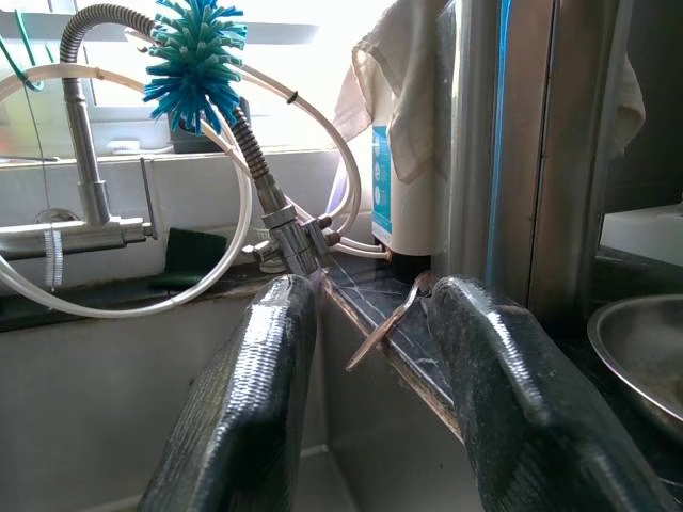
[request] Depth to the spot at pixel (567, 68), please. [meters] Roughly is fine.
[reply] Around 0.26 m.
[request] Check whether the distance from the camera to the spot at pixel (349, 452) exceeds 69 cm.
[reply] No
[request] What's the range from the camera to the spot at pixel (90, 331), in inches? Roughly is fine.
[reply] I'd estimate 16 in.
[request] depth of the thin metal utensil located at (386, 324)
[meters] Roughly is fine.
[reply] 0.33 m.
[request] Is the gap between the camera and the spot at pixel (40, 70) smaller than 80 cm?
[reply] Yes
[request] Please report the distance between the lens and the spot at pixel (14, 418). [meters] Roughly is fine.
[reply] Somewhere near 0.40 m.
